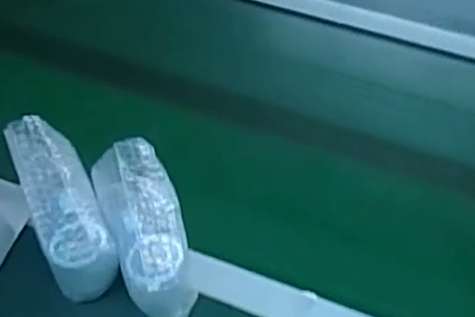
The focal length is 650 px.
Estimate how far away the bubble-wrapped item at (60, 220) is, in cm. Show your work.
Opposite edges: (25, 114), (97, 299)
True size ≈ 21.3 cm
Size in pixels = √((97 - 25)² + (299 - 114)²) = 199 px
Depth = focal length · true size / size in pixels = 650 · 21.3 / 199 = 69.6 cm
